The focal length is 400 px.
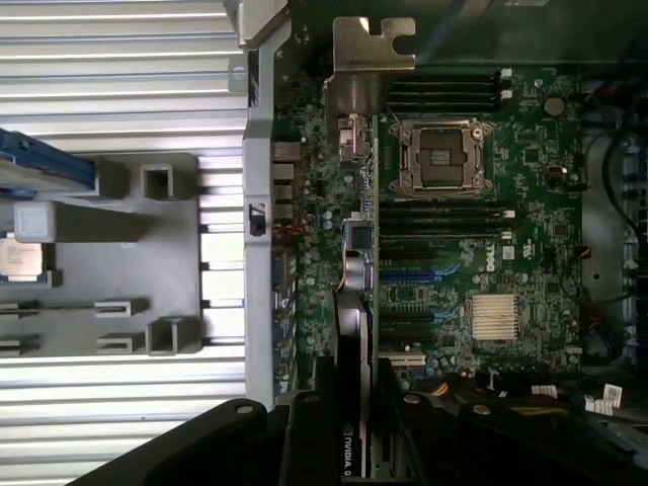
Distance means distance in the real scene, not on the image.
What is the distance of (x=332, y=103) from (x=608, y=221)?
1.267 feet

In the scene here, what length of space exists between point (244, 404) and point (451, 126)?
35.5 centimetres

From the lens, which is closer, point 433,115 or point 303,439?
point 303,439

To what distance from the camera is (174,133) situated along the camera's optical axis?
1.353 feet

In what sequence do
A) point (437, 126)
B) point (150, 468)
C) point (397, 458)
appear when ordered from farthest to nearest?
point (437, 126) → point (397, 458) → point (150, 468)

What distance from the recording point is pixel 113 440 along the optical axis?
421 mm

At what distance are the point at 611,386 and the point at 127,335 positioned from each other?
44.9 cm

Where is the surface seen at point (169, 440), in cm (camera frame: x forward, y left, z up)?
(9.1, 3.5, -4.4)

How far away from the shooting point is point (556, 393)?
34.6cm

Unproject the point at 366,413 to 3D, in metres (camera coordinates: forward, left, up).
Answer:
(0.142, -0.015, -0.059)

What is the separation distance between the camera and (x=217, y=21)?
0.410 metres

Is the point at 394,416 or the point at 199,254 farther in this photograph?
the point at 199,254

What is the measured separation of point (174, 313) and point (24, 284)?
0.490 feet

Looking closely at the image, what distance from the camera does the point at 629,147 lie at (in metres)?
0.407

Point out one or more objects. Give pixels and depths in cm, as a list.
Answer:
- card (352, 344): 14.5 cm

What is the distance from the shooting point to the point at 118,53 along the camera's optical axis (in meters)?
0.411

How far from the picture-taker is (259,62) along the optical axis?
258 millimetres

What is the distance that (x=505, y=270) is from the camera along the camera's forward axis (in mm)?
397
